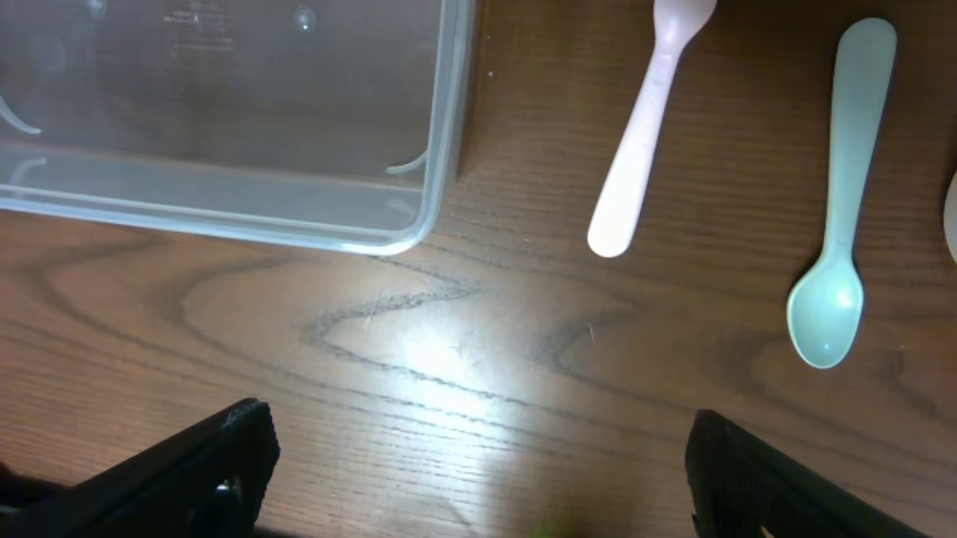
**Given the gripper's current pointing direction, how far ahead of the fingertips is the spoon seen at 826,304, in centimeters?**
13.5 cm

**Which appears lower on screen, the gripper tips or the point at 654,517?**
the point at 654,517

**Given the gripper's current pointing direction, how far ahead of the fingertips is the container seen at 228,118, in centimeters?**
20.0 cm

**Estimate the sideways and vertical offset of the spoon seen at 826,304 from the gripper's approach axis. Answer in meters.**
0.171 m to the right and 0.043 m down

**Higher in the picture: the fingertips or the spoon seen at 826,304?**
the spoon seen at 826,304

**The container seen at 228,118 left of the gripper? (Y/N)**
Y

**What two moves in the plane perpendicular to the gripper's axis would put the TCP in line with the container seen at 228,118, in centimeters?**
13.5 cm to the left and 3.6 cm up

